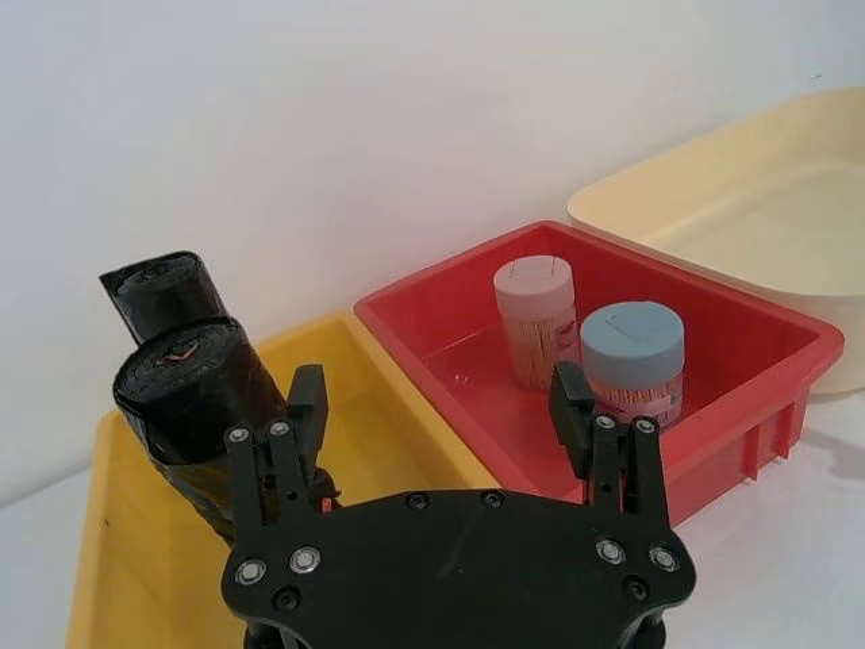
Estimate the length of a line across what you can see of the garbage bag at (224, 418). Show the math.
Real size ≈ 5.0 cm
Edges: (152, 462), (276, 387)
Apparent size = √((276 − 152)² + (462 − 387)²) = 145 px
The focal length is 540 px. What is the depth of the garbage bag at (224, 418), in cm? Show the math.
Depth = focal length × real size / apparent size = 540 × 5.0 / 145 = 18.6 cm
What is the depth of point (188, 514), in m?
0.353
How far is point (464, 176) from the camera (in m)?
0.481
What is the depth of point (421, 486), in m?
0.324
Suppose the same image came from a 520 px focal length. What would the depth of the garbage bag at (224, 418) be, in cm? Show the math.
Depth = focal length × real size / apparent size = 520 × 5.0 / 145 = 17.9 cm
